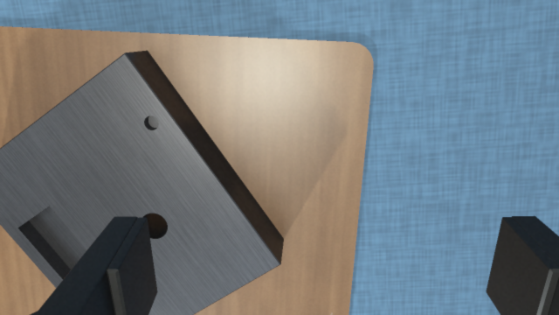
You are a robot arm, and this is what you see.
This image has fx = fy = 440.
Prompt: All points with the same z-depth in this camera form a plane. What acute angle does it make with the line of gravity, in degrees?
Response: 74

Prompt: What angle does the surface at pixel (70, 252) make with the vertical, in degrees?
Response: 90

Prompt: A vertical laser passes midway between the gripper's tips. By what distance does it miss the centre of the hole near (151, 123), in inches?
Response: 3

